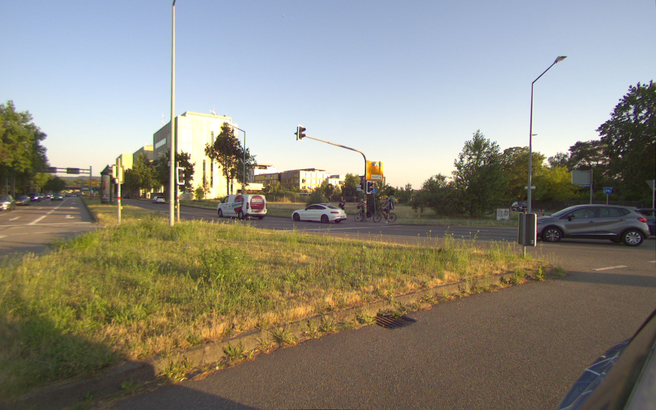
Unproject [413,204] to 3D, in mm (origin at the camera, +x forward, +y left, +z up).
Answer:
(33319, -8856, -354)

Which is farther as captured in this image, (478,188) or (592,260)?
(478,188)

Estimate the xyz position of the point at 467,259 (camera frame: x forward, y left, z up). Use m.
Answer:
(7.23, -3.07, -1.19)

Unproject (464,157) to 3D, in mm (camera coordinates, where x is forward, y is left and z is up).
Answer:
(32276, -13392, 3989)

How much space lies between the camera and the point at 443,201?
30.7 meters

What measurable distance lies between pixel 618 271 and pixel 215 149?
4165cm

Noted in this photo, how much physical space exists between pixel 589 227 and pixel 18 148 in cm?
6008

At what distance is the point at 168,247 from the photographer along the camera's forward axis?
8.46m

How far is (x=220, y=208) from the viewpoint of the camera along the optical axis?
29021 millimetres

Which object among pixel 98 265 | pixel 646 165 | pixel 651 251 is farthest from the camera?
pixel 646 165

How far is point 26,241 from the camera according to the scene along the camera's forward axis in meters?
11.7

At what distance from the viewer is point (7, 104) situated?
150ft

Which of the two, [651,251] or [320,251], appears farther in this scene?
[651,251]

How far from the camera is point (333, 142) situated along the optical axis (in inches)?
945

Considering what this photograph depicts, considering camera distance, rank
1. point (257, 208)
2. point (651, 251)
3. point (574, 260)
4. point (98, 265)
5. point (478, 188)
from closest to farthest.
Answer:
1. point (98, 265)
2. point (574, 260)
3. point (651, 251)
4. point (257, 208)
5. point (478, 188)

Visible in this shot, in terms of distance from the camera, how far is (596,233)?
43.5 ft

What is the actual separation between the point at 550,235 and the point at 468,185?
725 inches

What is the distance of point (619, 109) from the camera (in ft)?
175

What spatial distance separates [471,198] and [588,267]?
78.9ft

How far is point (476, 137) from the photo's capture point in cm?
3086

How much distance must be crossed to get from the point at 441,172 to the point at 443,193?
2.54 m

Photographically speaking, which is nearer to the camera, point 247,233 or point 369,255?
point 369,255

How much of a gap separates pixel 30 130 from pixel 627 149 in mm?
88008
